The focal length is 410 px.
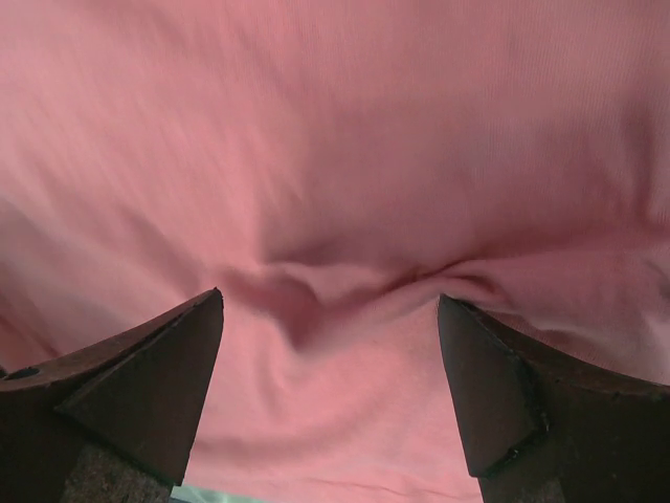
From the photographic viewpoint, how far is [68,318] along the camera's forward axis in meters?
0.24

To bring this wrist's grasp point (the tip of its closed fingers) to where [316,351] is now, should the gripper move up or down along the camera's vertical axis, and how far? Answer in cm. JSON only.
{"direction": "down", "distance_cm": 2.8}

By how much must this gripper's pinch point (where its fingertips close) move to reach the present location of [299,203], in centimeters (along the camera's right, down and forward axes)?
(-1.0, -3.5, -0.2)

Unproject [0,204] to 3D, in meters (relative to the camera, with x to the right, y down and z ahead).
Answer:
(-0.172, -0.022, 0.204)

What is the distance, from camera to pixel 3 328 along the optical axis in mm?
272

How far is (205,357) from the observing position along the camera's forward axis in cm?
13.0

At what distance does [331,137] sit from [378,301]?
65mm

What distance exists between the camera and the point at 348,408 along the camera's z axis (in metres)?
0.20

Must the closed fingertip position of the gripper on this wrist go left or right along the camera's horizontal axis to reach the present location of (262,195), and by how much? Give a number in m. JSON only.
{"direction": "left", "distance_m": 0.024}

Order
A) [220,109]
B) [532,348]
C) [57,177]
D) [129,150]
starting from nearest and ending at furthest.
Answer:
[532,348], [220,109], [129,150], [57,177]

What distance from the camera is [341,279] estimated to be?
16.0 centimetres

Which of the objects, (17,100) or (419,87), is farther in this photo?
(17,100)

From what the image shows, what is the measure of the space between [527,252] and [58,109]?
18.0cm

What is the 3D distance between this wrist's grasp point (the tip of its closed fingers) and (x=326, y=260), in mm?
16

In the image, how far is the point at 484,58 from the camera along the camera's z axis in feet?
0.34

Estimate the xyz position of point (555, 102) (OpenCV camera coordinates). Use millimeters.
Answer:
(54, -38, 105)

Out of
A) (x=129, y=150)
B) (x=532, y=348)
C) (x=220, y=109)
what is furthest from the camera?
(x=129, y=150)

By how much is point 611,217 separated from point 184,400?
0.13m

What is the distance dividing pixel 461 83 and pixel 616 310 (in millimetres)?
86

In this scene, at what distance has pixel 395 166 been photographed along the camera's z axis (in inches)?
5.04

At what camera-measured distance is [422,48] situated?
10.8 cm

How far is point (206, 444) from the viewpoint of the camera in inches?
10.88

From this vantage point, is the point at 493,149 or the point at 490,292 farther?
the point at 490,292

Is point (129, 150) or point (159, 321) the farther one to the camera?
point (129, 150)

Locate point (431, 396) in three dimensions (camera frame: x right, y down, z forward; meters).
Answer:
(0.039, 0.064, 0.180)

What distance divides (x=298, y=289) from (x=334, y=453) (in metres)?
0.12

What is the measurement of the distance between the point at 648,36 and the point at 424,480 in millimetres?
213
